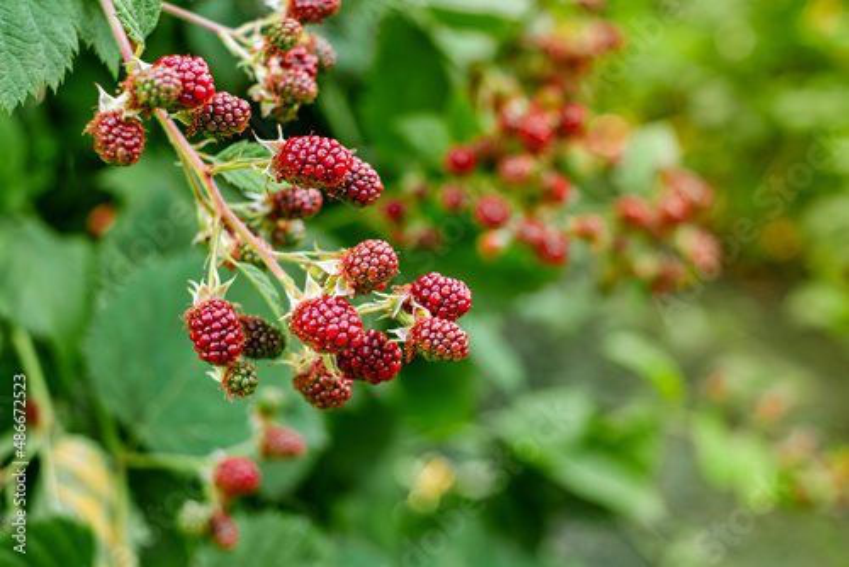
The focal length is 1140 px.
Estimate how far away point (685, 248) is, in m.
0.471
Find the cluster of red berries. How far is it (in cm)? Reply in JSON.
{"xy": [374, 345], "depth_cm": 25.3}
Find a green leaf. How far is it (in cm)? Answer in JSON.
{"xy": [160, 365], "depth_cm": 38.1}
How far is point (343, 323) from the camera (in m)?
0.249
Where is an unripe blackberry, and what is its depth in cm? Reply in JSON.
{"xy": [311, 162], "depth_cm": 24.9}
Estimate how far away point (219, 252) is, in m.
0.265
